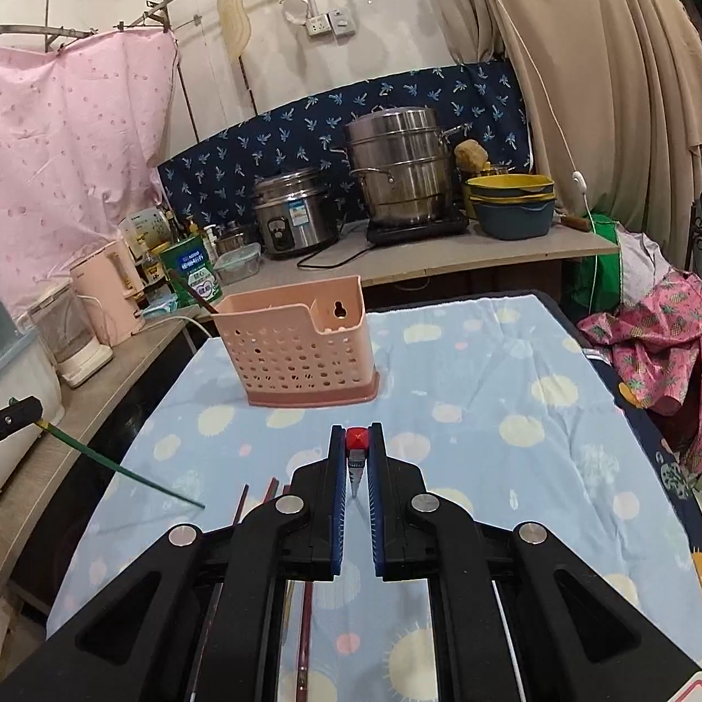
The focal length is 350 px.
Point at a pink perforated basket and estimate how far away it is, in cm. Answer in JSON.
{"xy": [298, 345], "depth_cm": 40.0}
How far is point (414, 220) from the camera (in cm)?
88.3
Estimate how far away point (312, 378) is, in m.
0.428
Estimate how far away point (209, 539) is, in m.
0.064
